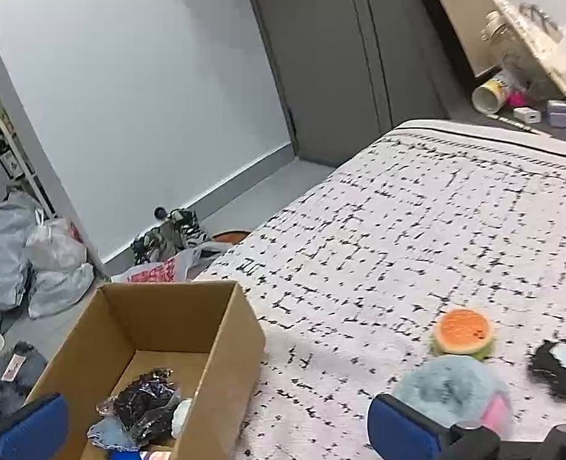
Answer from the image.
sensor-to-point (443, 312) distance - 0.429 metres.
point (539, 264)-point (374, 43) closer to camera - Point (539, 264).
depth reading for point (508, 144) - 0.672 metres.
depth reading for point (208, 145) - 1.659 metres.
true distance point (32, 310) to point (508, 144) - 1.444 metres.
distance camera to point (198, 350) - 0.462 metres.
